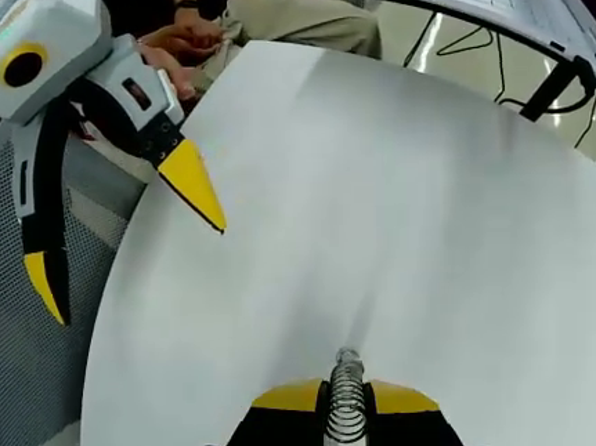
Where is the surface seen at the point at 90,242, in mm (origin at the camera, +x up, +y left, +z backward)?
(-12, 213, -244)

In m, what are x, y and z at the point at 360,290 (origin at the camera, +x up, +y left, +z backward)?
(-0.052, -0.048, -0.217)

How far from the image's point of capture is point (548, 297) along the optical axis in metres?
0.194

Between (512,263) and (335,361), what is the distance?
0.180 metres

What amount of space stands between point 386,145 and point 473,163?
9.0cm

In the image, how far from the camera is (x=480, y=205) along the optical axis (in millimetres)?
232

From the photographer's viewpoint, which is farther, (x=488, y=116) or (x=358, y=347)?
(x=488, y=116)

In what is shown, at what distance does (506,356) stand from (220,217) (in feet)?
0.806

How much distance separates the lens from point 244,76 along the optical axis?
0.315 metres

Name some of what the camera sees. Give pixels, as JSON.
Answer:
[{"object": "spring", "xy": [345, 412]}]

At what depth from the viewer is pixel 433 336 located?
0.651 ft

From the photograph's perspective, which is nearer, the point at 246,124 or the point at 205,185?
the point at 205,185

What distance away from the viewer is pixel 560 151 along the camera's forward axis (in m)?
0.248

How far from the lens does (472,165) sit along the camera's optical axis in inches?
9.76

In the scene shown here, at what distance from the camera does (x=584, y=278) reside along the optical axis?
19.3 centimetres

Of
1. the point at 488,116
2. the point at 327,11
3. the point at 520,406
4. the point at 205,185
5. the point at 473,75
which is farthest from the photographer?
the point at 473,75

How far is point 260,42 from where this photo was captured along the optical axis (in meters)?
0.339

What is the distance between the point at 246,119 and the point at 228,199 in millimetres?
92
